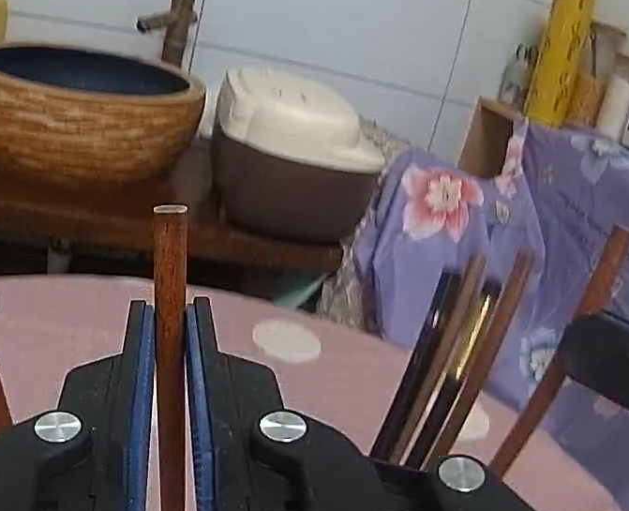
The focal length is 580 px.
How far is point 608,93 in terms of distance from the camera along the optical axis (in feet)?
3.50

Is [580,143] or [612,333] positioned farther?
[580,143]

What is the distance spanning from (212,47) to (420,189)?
1.708 ft

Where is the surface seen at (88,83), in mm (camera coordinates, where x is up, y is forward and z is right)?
(298, 914, -389)

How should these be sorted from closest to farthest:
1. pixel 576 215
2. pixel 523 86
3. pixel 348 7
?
pixel 576 215 → pixel 348 7 → pixel 523 86

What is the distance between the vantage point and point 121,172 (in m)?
0.74

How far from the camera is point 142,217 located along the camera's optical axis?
71.9cm

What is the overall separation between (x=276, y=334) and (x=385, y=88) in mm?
816

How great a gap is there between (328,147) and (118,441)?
658mm

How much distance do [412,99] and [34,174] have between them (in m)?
0.87

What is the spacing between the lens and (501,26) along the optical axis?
1.26 metres

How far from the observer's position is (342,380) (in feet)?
1.79

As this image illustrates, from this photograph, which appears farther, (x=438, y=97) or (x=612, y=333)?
(x=438, y=97)

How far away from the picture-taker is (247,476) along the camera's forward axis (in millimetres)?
78

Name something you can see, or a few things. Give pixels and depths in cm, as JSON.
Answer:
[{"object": "brown wooden chopstick", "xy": [170, 292], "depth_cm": 11.5}, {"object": "woven basin", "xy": [81, 113], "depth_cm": 64.9}, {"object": "rice cooker", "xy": [292, 151], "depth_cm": 70.1}]

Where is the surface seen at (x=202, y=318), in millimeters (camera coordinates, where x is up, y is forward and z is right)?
(-13, 113, -22)

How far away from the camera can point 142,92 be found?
0.93 meters

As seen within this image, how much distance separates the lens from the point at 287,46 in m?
1.12
